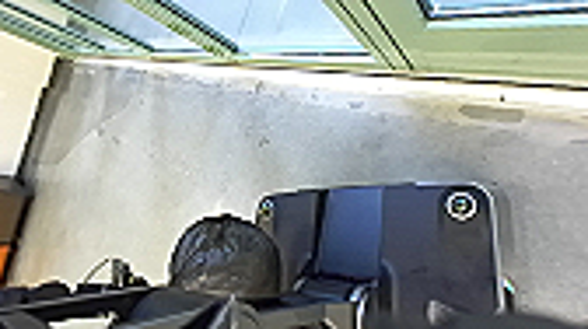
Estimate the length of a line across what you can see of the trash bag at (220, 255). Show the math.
True size: about 21.1 cm
Endpoints: (173, 255), (278, 255)
Size in pixels = 278 - 173 = 105 px
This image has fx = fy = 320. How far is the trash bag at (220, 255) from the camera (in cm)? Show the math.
Distance from the camera = focal length * true size / size in pixels = 320 * 21.1 / 105 = 64.3 cm
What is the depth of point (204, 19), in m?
1.352
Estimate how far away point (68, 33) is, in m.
2.382
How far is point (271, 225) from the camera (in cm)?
98.0
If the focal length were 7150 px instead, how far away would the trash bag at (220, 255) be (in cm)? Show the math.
Distance from the camera = focal length * true size / size in pixels = 7150 * 21.1 / 105 = 1436.8 cm
